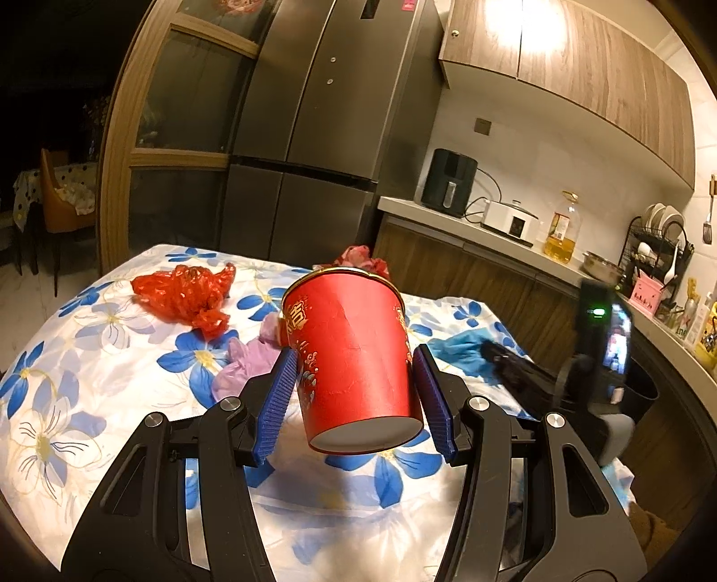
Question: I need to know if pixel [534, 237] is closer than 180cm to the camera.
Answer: yes

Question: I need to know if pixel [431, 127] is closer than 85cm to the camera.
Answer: no

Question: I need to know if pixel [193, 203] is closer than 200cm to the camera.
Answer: yes

